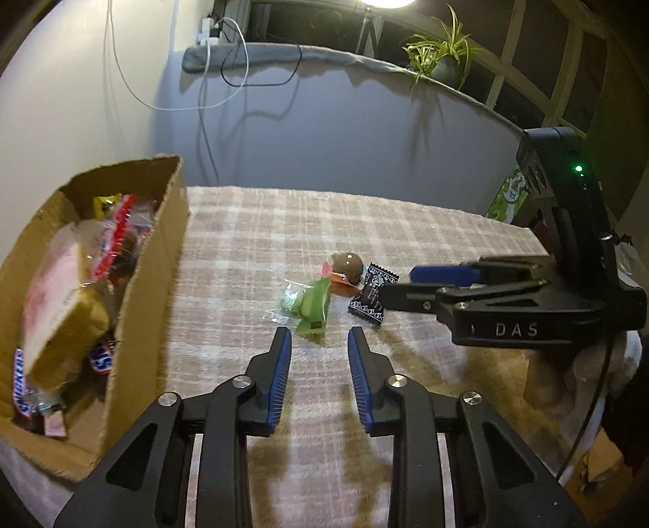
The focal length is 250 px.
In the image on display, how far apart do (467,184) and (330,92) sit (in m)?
0.53

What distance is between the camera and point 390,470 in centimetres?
10.5

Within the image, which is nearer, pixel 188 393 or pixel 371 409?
pixel 371 409

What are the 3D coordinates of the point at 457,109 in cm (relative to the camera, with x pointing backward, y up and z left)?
(-50.9, 44.1, -37.9)

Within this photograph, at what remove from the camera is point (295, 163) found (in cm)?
62.8

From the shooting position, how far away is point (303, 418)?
12.3 centimetres

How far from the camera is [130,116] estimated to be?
0.30 meters

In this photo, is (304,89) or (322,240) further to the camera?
(304,89)

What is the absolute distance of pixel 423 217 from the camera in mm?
289

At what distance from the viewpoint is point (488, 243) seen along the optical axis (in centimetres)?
28.3

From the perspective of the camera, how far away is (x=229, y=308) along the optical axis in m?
0.16

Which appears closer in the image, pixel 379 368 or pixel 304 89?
pixel 379 368

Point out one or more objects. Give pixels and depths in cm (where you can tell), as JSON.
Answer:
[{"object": "green wrapped candy", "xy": [312, 302], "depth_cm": 16.5}, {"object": "black-and-white packet", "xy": [372, 299]}, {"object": "small yellow candy", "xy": [106, 203]}, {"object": "round brown chocolate ball", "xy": [348, 266], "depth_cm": 19.2}, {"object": "open cardboard box", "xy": [142, 293], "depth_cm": 10.5}, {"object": "checked tablecloth", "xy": [252, 260], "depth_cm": 19.6}]

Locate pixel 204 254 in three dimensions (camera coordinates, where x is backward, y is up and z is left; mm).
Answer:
(-189, 12, 95)

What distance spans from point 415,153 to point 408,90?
0.19 meters

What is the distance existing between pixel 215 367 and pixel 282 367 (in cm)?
6.9

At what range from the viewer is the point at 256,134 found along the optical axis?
0.55 metres

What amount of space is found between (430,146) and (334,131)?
278 mm
